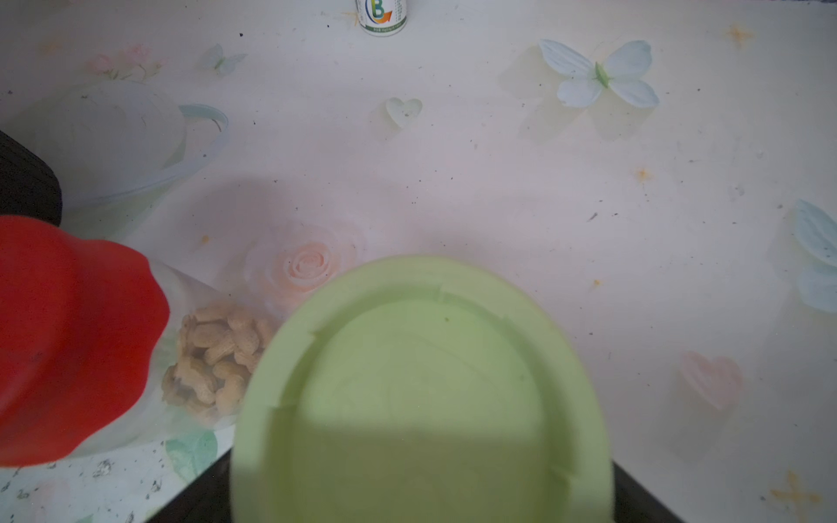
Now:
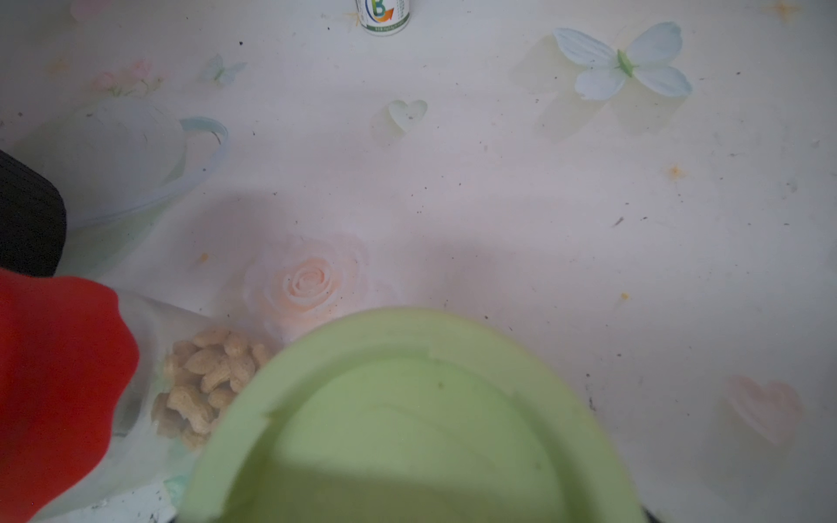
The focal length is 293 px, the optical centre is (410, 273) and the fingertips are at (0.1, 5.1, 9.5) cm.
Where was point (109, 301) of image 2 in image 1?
[138, 263]
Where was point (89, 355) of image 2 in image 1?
[128, 306]
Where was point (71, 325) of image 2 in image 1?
[111, 279]
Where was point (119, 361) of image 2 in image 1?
[152, 314]
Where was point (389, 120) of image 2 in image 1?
[385, 116]
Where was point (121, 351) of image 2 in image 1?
[153, 306]
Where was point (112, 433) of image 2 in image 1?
[148, 378]
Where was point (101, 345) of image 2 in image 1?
[137, 299]
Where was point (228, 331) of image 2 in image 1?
[233, 306]
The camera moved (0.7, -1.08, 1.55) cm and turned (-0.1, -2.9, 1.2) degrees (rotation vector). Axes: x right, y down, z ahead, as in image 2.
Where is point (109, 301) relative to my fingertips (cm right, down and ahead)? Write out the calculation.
Match in image 1: (138, 263)
Lens distortion: small
Corrected for the turn = (138, 263) rotated by (0.1, 2.9, -1.2) degrees = (164, 268)
Parallax in x = 164 − 109 = 55 px
Pixels from centre = 164 − 410 = -246 px
Depth = (focal length × move right − pixels from centre × move ahead) / parallax = (293 × 0.7 − (-246) × 1.55) / 55 = (205.1 − (-381.3)) / 55 = 586.4 / 55 = 10.7 cm
Right of the camera = (x − centre x) × depth / focal length = (109 − 410) × 10.7 / 293 = -11.0 cm
Down from the camera = (y − centre y) × depth / focal length = (301 − 273) × 10.7 / 293 = 1.0 cm
Offset = (right, down, depth) − fingertips = (-11.0, 1.0, 10.7) − (0.1, 5.1, 9.5) = (-11.1, -4.1, 1.2) cm
Between the fingers? no
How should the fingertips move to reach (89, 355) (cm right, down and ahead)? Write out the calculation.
Match in image 1: (128, 306)
Lens distortion: small
Corrected for the turn = (128, 306) rotated by (0.1, 2.9, -1.2) degrees = (156, 309)
Parallax in x = 156 − 89 = 67 px
Pixels from centre = 156 − 410 = -254 px
Depth = (focal length × move right − pixels from centre × move ahead) / parallax = (293 × 0.7 − (-254) × 1.55) / 67 = (205.1 − (-393.7)) / 67 = 598.8 / 67 = 8.9 cm
Right of the camera ≈ -9.8 cm
Down from the camera ≈ 2.3 cm
Offset = (right, down, depth) − fingertips = (-9.8, 2.3, 8.9) − (0.1, 5.1, 9.5) = (-9.9, -2.8, -0.6) cm
Between the fingers? no
